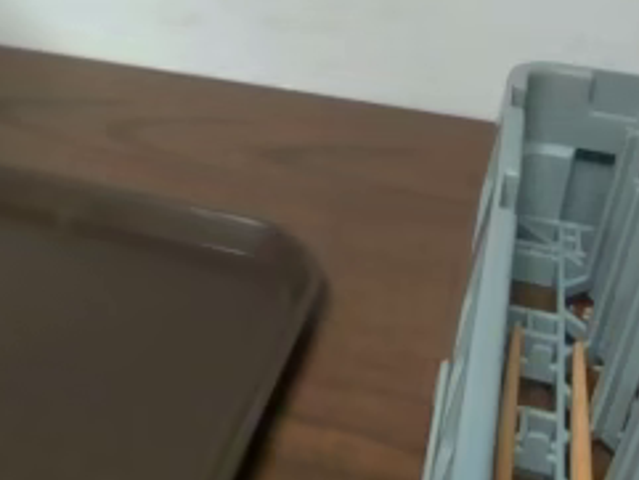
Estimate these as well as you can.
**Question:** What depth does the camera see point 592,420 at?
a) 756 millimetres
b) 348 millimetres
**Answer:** b

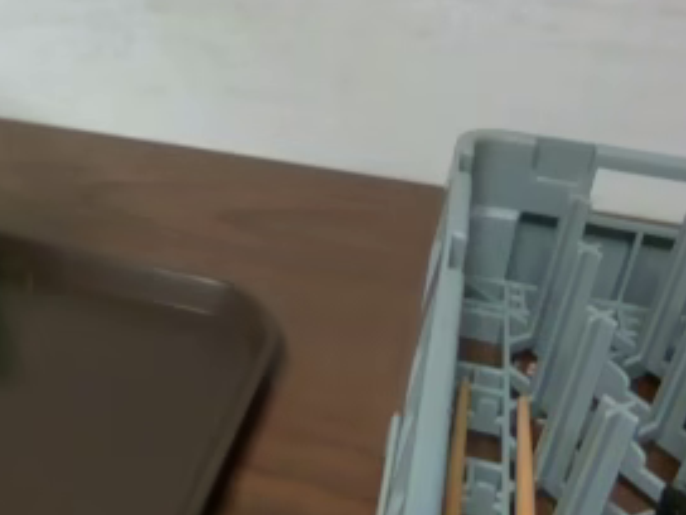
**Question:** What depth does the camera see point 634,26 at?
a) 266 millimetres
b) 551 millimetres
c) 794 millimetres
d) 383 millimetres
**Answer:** b

